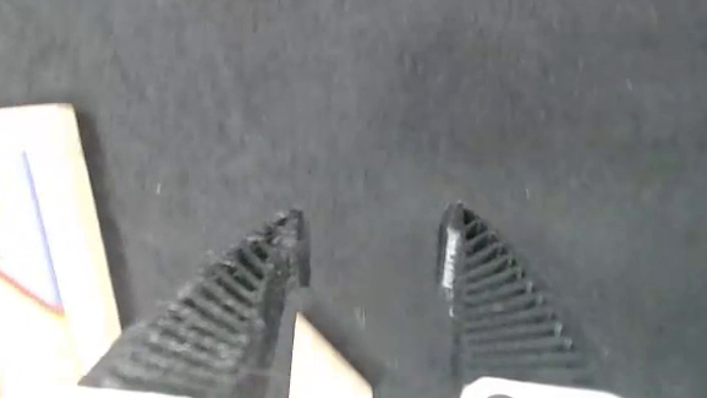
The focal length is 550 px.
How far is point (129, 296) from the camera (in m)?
0.165
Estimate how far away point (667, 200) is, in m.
0.153
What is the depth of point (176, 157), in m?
0.155
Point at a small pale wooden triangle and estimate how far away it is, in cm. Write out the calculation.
Location: (330, 396)
Edges: (290, 383), (372, 390)
Size in pixels = √((372 - 290)² + (390 - 383)²) = 82 px
True size ≈ 2.5 cm
Depth = focal length · true size / size in pixels = 550 · 2.5 / 82 = 16.8 cm
